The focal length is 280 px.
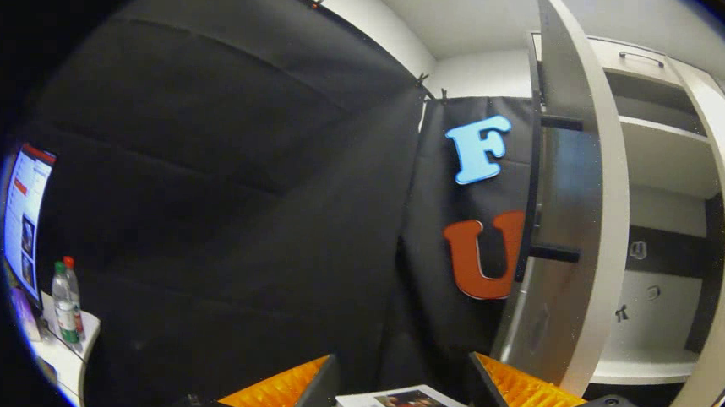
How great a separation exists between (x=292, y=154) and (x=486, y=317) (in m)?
0.72

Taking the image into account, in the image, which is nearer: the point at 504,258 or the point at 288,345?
the point at 288,345

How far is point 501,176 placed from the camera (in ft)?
2.51

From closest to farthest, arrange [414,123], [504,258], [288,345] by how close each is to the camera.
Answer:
[288,345] → [504,258] → [414,123]

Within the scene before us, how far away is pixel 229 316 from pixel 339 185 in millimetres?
455

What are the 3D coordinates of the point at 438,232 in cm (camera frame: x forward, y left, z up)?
(83.7, -23.7, -10.3)

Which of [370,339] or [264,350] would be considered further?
[370,339]

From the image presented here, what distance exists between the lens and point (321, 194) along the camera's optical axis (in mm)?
684

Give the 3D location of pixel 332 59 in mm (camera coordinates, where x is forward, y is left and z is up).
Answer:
(677, 107, 469)

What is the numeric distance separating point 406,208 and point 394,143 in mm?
252

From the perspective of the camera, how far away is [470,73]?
1297 mm

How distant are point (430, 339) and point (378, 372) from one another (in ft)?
0.88

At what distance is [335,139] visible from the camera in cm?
71.5

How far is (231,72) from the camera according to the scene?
470mm

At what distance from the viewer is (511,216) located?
2.330 feet

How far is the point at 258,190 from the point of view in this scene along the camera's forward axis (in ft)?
1.83

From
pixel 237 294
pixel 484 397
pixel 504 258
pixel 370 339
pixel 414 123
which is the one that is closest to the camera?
pixel 484 397

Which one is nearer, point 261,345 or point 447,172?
point 261,345

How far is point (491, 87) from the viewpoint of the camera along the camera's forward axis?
46.47 inches

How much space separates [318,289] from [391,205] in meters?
0.39

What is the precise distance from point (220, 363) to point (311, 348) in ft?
0.87

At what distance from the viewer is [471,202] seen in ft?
2.63

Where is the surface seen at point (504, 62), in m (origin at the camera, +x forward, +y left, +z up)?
(1.183, -0.721, 0.938)
